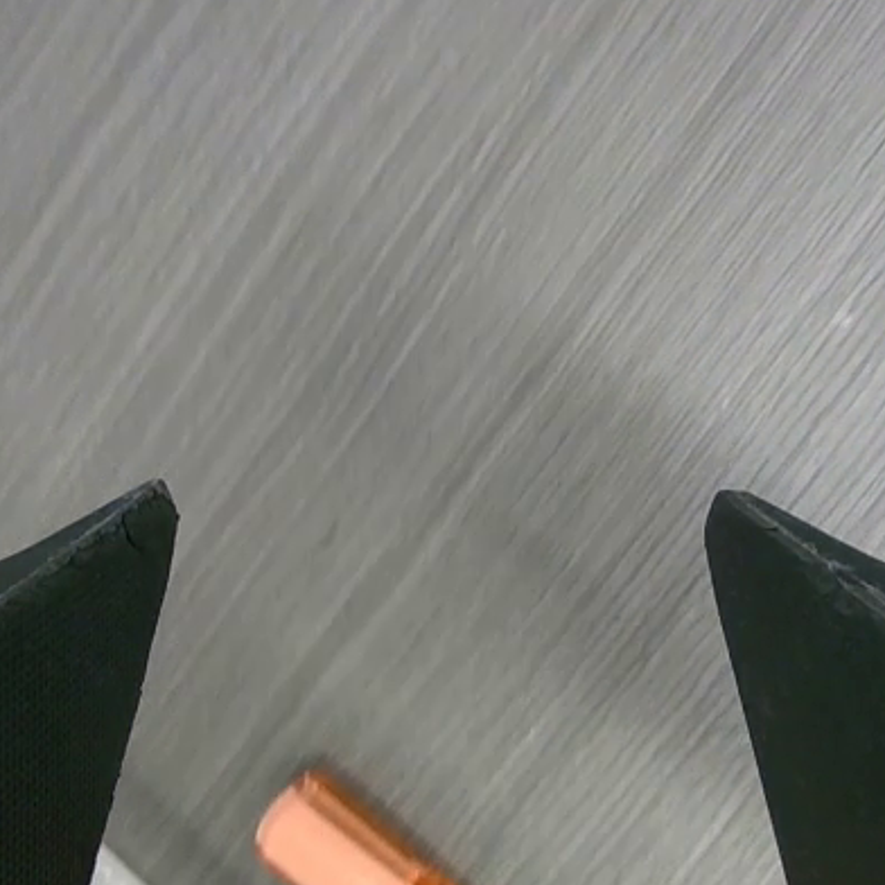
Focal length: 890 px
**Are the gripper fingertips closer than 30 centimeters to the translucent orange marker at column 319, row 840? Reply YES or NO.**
YES

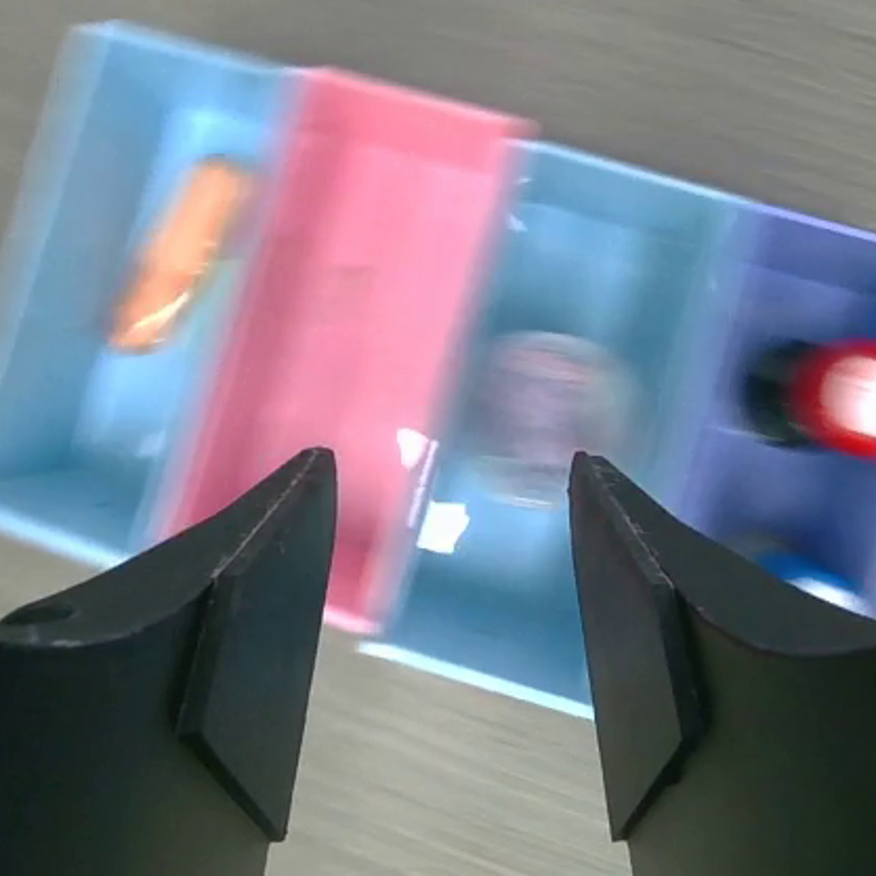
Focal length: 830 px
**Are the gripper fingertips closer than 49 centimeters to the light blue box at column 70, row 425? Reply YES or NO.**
YES

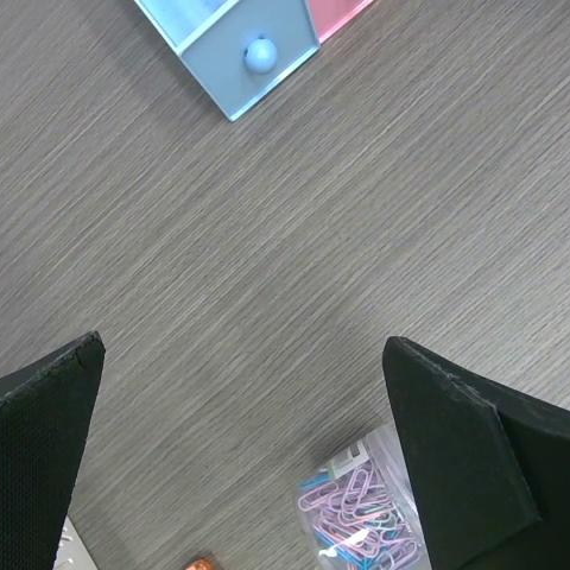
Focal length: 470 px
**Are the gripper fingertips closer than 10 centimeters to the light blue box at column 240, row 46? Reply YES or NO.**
NO

